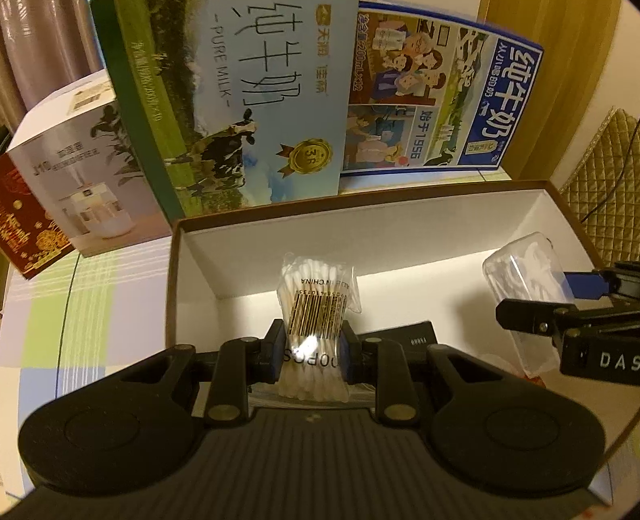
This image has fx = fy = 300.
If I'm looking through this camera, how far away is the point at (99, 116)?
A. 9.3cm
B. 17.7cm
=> B
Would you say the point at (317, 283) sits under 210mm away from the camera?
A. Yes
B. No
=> A
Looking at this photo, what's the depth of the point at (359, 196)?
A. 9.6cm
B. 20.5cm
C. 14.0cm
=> B
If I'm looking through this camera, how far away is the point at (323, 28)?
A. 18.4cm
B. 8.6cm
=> A
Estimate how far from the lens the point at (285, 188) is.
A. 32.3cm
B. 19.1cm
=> A
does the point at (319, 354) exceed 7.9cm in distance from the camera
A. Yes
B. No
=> A
